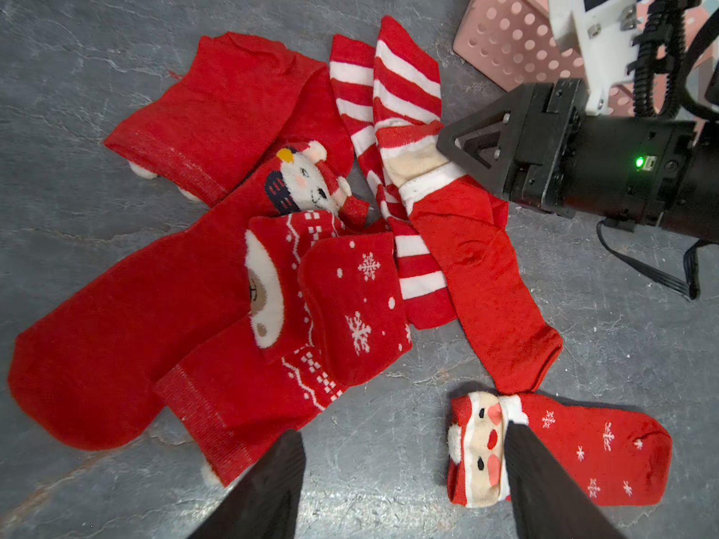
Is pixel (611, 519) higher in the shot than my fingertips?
no
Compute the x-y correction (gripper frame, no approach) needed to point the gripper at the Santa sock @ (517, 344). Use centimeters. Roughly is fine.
right: 11 centimeters / down: 10 centimeters
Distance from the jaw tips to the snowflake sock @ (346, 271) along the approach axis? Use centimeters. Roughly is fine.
around 11 centimeters
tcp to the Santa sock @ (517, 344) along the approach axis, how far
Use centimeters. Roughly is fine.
around 16 centimeters
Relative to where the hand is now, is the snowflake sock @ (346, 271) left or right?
left
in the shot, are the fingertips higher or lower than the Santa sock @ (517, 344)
lower
